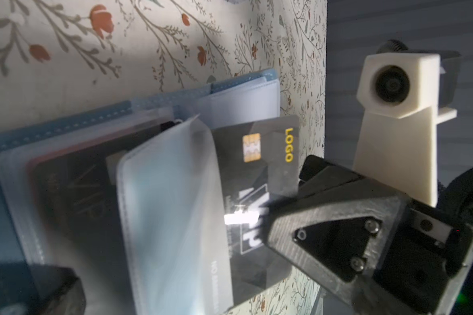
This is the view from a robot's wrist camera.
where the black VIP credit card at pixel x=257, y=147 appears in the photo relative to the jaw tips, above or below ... Above
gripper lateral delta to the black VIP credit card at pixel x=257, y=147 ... Right: 0.020 meters
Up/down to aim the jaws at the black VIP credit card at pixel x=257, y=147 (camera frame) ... Up
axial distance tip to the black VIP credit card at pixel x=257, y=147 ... 0.046 meters
